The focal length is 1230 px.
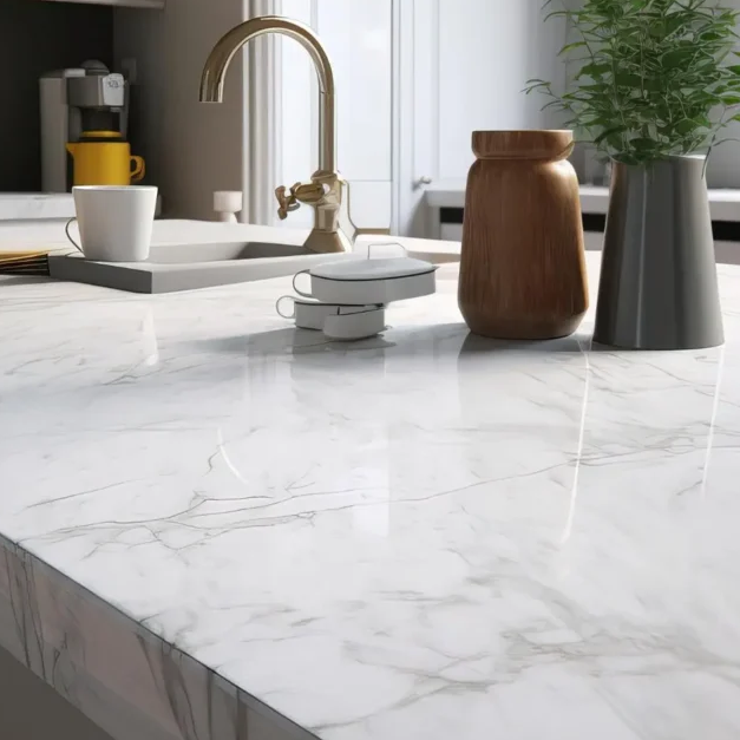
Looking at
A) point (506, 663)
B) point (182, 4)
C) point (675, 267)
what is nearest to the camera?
point (506, 663)

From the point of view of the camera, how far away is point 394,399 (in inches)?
26.8

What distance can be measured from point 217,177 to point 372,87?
48 cm

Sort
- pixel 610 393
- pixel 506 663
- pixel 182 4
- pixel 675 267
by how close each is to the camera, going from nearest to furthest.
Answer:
1. pixel 506 663
2. pixel 610 393
3. pixel 675 267
4. pixel 182 4

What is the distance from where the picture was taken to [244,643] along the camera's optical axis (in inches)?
14.0

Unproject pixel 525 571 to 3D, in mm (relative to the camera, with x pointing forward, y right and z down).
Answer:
(410, 51, 66)

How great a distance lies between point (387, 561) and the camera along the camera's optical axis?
42 centimetres

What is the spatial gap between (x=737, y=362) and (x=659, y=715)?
52 cm

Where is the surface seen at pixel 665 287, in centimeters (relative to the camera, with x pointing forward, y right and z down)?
(83, 20, -6)

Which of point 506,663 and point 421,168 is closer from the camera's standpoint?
point 506,663

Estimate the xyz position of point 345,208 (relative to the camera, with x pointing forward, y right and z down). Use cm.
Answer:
(158, -3, -21)

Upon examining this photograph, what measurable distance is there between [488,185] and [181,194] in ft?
8.38

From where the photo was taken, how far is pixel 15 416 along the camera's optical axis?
64cm

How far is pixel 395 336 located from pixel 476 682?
0.59 metres

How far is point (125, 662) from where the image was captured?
0.37 metres

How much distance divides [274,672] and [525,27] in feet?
11.4

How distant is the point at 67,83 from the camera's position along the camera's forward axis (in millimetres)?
3277

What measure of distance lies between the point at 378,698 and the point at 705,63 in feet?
1.94

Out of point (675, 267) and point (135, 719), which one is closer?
point (135, 719)

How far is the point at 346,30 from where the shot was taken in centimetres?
317

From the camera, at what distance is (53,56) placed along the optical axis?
3511mm

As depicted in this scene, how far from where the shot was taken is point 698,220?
848mm

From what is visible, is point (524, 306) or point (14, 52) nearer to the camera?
point (524, 306)
